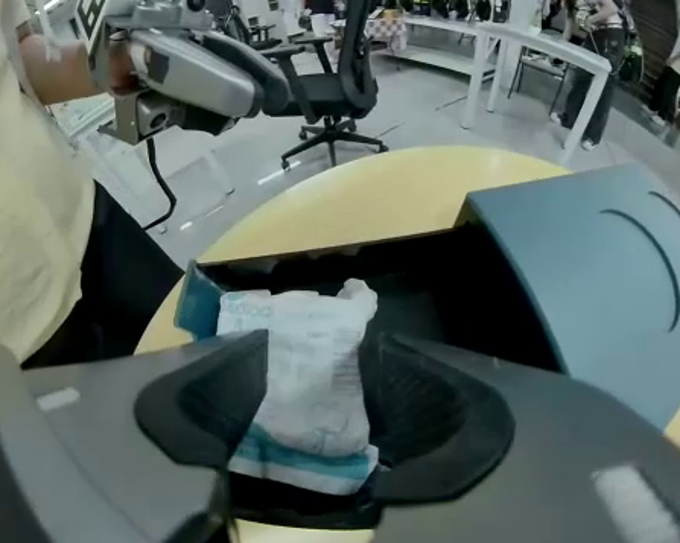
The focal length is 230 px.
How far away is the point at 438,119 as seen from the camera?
152.1 centimetres

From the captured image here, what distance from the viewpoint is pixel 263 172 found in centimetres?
140.1

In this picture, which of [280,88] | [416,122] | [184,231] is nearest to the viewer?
[280,88]

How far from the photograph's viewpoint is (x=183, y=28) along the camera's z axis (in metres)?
0.091

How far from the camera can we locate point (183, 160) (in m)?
1.639

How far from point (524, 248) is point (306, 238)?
0.158 m

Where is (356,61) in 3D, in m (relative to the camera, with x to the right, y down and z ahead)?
(0.094, -0.945, 0.775)

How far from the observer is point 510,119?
1456 mm

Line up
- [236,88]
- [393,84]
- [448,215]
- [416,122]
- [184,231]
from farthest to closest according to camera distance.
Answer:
[393,84] → [416,122] → [184,231] → [448,215] → [236,88]

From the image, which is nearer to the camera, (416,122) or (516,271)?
(516,271)

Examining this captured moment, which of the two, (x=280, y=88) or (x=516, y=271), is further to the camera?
(x=280, y=88)

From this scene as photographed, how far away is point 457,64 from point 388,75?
0.809 metres

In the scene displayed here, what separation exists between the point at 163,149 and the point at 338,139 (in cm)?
201.2

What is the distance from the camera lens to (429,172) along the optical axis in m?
0.224

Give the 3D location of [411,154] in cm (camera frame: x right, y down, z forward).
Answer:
(8.6, -13.4, 24.0)

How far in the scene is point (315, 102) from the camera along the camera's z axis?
89.3 centimetres

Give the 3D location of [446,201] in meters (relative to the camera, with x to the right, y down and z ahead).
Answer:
(0.104, -0.064, 0.205)

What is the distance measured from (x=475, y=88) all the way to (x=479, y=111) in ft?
1.637

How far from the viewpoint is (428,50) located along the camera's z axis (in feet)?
6.573

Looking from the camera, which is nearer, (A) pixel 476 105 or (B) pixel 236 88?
(B) pixel 236 88

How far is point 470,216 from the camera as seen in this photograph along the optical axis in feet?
0.404

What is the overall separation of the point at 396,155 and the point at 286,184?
1.220 m

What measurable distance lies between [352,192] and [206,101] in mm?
154
